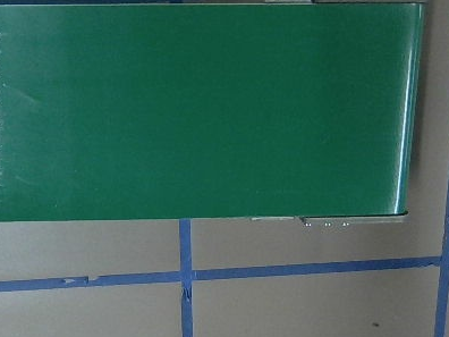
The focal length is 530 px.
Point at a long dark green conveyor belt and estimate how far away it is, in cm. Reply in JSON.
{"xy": [118, 111], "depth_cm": 36.7}
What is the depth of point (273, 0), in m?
0.353
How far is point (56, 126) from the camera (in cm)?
36.8
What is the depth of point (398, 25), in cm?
36.0
